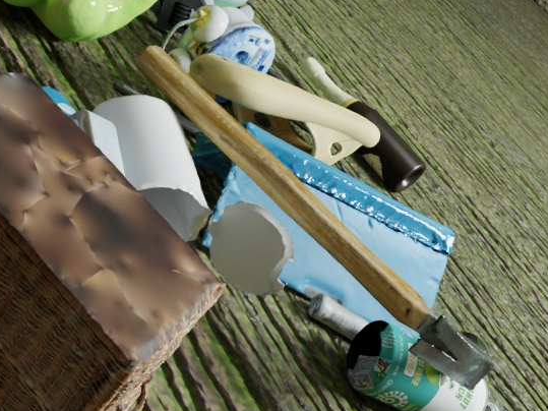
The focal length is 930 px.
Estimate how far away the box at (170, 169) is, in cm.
66.1
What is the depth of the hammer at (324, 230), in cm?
66.3
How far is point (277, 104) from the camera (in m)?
0.824
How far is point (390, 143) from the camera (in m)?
1.014
